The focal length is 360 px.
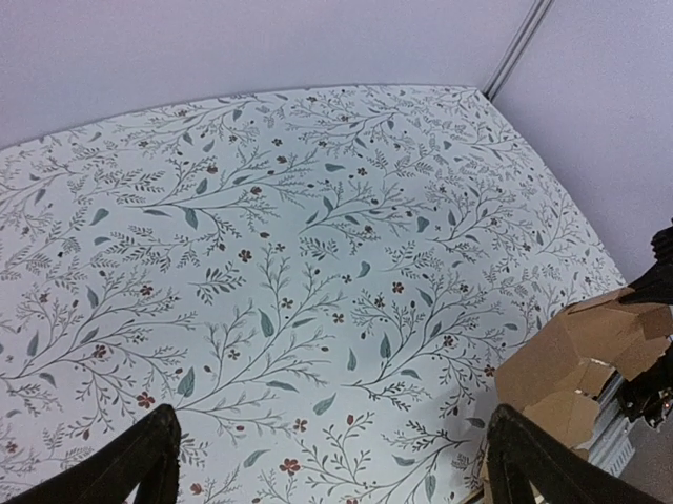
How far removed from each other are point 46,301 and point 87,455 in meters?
0.186

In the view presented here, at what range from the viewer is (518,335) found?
1.518 feet

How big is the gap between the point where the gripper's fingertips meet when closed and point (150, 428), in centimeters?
5.0

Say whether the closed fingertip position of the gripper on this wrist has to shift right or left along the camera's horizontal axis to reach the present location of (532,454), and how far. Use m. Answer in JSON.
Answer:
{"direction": "right", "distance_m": 0.048}

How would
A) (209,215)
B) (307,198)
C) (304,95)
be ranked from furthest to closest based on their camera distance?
(304,95)
(307,198)
(209,215)

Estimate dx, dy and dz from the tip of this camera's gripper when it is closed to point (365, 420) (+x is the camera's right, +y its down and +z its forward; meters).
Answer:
(0.035, 0.136, 0.265)

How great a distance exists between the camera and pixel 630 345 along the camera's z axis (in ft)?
0.683

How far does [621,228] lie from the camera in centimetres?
63.3

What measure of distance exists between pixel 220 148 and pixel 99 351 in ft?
1.102

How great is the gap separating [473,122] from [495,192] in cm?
21.8

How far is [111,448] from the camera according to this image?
64 millimetres

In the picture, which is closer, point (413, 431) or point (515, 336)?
point (413, 431)

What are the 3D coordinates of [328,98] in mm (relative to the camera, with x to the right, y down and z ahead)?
(-9, -284, 644)

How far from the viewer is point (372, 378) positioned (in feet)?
1.269

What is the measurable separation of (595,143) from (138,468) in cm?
92.0

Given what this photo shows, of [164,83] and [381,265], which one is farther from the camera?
[164,83]

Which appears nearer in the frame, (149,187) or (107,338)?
(107,338)

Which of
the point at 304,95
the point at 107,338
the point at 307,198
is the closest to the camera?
the point at 107,338

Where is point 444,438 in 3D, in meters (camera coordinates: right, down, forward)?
(0.129, 0.223, 0.363)

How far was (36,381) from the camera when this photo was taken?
28.2cm

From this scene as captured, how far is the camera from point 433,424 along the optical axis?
370 mm

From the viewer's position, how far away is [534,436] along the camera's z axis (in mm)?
71

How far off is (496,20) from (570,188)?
0.441m

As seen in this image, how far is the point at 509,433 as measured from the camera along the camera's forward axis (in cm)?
8.0

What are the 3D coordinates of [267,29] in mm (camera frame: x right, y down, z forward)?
(-108, -358, 510)

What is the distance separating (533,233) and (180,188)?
594mm

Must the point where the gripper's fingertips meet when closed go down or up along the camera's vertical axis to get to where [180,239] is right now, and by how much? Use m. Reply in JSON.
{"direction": "up", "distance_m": 0.061}
